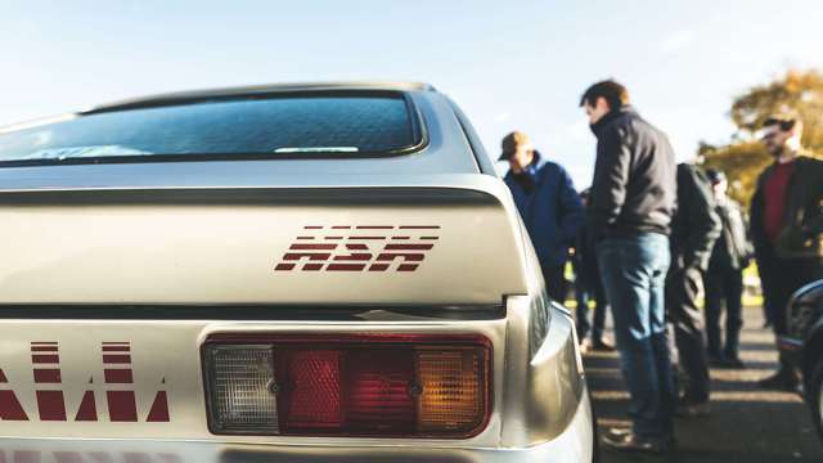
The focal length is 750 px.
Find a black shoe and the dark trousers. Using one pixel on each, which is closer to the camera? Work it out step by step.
Black shoe: at (635, 443), depth ≈ 350.6 cm
Dark trousers: at (688, 329), depth ≈ 402.8 cm
Compare the depths: 350.6 < 402.8
Closer to the camera: black shoe
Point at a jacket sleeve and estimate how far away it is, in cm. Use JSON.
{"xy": [608, 180], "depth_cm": 339.9}
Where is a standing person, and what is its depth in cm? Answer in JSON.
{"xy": [634, 257], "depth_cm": 339.7}
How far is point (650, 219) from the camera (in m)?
3.410
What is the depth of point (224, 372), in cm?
170.4
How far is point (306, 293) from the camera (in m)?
1.707
